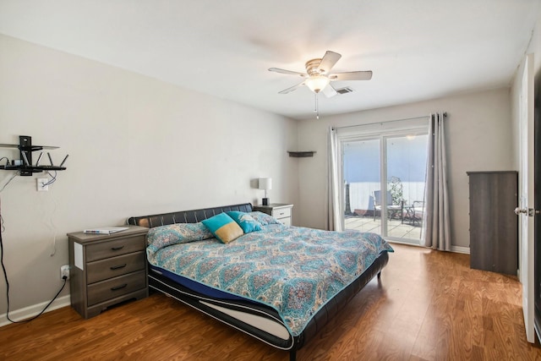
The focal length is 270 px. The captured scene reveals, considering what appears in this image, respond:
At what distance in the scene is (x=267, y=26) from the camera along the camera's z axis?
7.57 feet

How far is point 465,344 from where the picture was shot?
79.4 inches

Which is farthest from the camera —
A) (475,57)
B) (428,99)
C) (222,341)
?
(428,99)

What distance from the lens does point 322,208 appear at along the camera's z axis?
19.4ft

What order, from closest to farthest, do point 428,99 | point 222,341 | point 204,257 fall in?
1. point 222,341
2. point 204,257
3. point 428,99

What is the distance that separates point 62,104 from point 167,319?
2353mm

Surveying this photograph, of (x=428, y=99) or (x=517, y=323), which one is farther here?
(x=428, y=99)

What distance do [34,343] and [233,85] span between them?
336 cm

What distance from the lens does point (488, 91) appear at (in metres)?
4.17

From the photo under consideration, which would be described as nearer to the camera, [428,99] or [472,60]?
[472,60]

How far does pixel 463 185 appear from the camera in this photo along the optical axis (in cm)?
441

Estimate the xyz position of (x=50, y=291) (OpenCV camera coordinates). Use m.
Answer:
(-2.15, 1.08, 2.65)

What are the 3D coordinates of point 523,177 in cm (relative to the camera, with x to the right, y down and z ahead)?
(210, -2, 225)

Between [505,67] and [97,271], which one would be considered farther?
[505,67]

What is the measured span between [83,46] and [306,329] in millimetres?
3181

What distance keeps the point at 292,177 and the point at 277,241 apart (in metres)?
3.11

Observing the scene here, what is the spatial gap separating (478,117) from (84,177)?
5497 mm

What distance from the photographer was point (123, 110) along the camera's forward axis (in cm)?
319

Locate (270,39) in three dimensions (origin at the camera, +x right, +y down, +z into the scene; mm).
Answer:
(-4, -1310, 2516)

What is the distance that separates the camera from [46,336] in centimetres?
220

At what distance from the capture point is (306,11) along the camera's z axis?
6.93ft

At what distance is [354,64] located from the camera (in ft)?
10.2

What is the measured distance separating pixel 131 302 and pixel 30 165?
1.61 m
